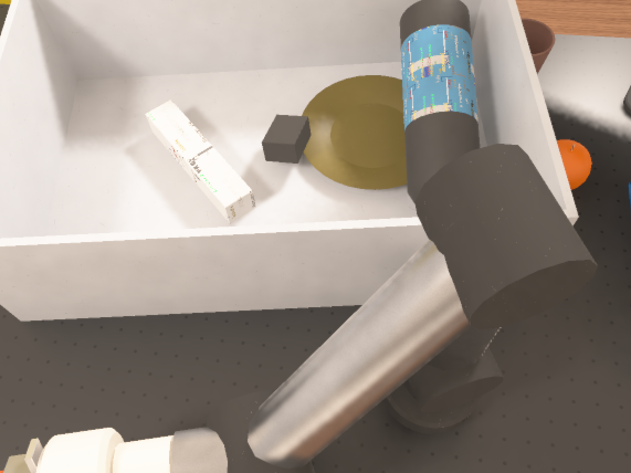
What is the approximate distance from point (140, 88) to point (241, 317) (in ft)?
1.336

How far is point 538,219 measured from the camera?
33.0cm

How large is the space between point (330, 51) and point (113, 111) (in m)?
0.327

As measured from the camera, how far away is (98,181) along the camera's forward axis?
31.23 inches

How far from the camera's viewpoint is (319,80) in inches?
34.41

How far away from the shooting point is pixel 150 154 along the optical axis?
2.672 feet

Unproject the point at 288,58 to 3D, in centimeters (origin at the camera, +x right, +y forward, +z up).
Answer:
(-3.9, 87.3, 26.0)

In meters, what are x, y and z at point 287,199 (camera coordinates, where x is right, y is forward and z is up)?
(-0.036, 0.766, 0.048)

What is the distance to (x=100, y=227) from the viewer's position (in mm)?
755

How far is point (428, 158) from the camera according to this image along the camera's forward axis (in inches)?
26.49

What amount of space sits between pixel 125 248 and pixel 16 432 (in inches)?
10.11

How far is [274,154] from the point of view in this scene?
76.0 centimetres

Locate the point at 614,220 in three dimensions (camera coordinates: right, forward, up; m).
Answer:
(0.372, 0.732, 0.020)

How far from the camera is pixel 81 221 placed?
761 millimetres

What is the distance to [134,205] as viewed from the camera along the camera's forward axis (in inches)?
30.36
